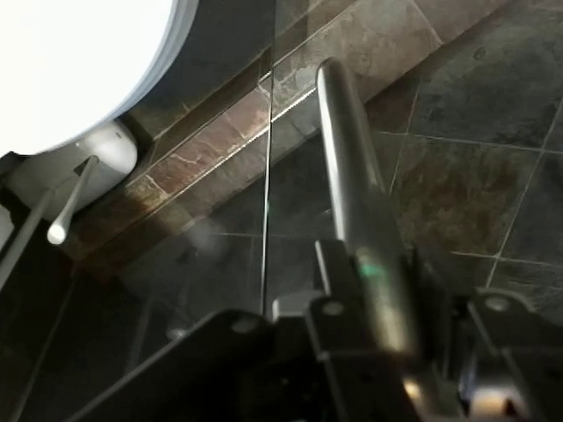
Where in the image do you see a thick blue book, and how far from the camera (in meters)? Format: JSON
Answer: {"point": null, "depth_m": null}
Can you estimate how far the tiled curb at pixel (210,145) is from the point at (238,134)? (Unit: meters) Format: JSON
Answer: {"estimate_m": 0.06}
